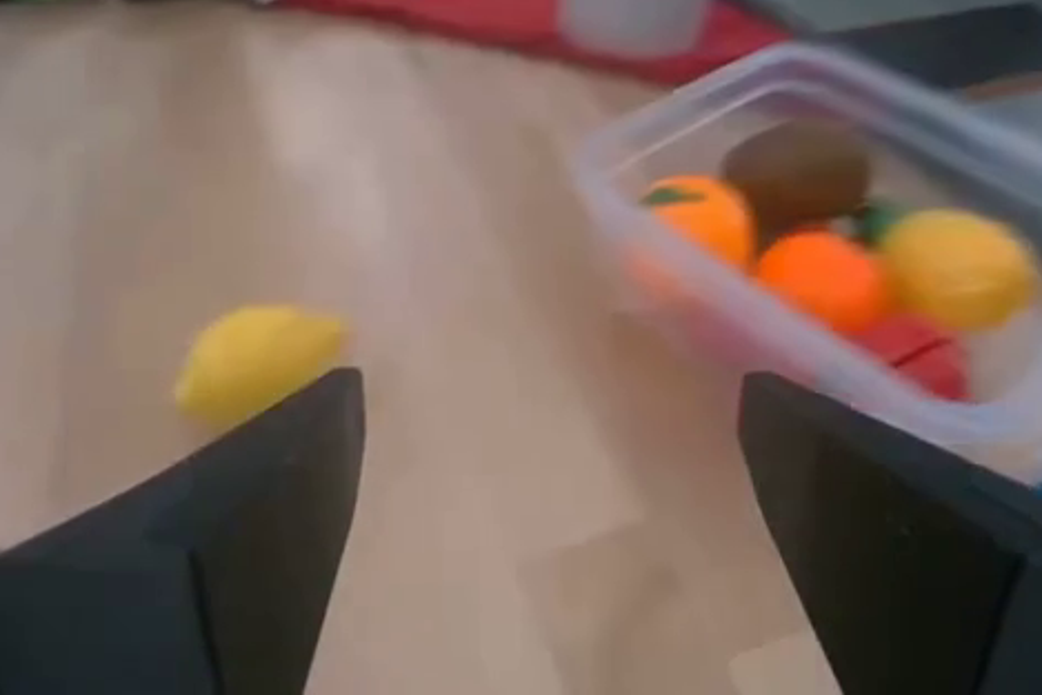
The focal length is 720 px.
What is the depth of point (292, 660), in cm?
7.8
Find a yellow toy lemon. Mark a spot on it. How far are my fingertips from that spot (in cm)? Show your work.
Where the fingertips would meet: pixel (563, 412), depth ≈ 10.9 cm
Yellow toy lemon: pixel (265, 349), depth ≈ 24.5 cm
Ahead = object depth - fingertip depth = 24.5 - 10.9 = 13.6 cm
Right of the fingertips ≈ -8.8 cm
Down from the fingertips ≈ 0.2 cm
Total distance = √(ahead² + right² + down²) = √(13.6² + (-8.8)² + 0.2²) = 16.2 cm
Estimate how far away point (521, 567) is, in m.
0.233
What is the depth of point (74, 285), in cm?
31.3
